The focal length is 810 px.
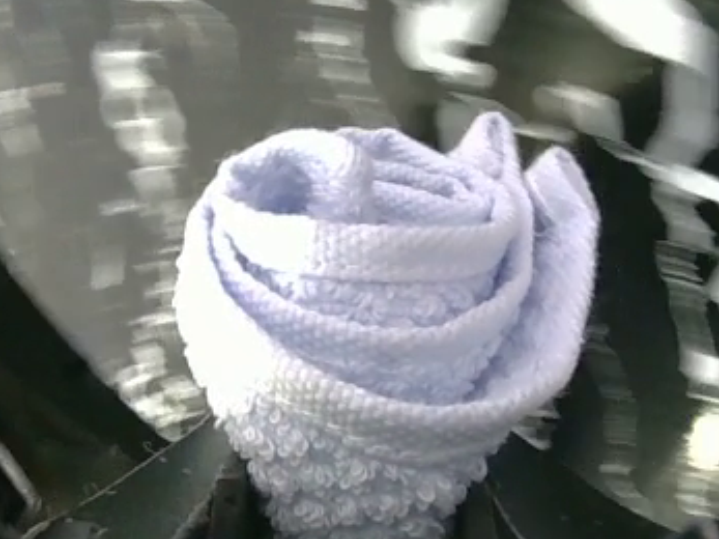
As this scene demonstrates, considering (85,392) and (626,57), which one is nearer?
(626,57)

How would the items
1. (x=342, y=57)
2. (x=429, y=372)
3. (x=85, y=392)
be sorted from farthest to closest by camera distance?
1. (x=342, y=57)
2. (x=85, y=392)
3. (x=429, y=372)

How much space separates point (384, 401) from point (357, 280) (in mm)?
14

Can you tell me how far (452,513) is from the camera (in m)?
0.091

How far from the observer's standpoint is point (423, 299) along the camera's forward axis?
9.2 centimetres

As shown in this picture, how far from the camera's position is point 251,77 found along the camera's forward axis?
232 mm

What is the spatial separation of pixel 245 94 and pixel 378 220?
5.98 inches

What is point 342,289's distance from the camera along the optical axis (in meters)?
0.091

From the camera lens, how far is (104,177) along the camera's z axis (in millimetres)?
300

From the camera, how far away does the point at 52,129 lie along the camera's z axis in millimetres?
316

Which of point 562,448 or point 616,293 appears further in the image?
point 562,448

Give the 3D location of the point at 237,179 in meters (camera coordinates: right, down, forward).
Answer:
(-0.015, -0.011, 0.099)

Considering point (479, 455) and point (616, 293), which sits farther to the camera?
point (616, 293)

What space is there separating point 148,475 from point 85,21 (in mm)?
229

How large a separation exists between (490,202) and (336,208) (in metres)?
0.019

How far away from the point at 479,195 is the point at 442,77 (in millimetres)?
95

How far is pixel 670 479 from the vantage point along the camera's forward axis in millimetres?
179

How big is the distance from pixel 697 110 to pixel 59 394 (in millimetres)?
144

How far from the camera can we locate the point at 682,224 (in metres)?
0.161

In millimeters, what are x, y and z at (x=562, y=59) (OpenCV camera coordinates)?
(42, -44, 168)

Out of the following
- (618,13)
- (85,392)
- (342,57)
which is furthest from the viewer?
(342,57)

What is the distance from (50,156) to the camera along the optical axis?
324mm

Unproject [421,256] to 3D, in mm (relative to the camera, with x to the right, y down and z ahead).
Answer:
(7, -1, 90)
